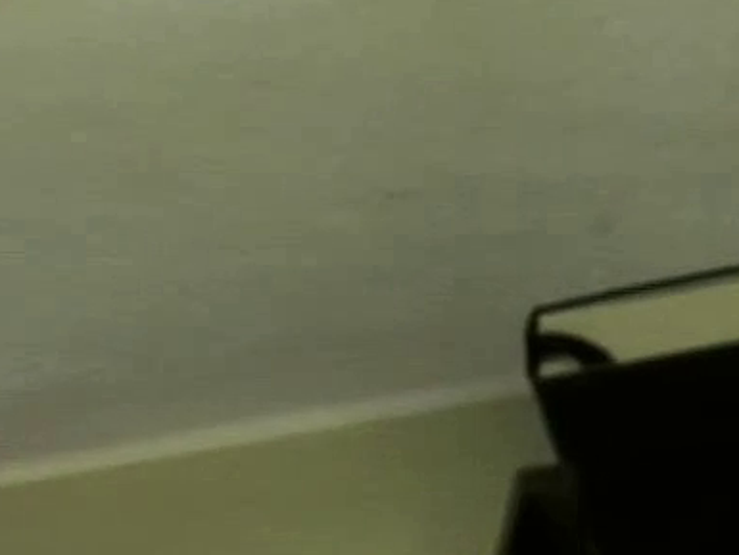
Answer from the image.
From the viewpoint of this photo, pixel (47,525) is 23cm away.
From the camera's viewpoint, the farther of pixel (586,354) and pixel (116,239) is pixel (116,239).
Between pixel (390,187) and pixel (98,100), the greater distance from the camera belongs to pixel (98,100).
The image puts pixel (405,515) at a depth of 22cm.
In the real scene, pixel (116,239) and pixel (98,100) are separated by 6cm, point to point.
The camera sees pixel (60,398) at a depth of 24cm.
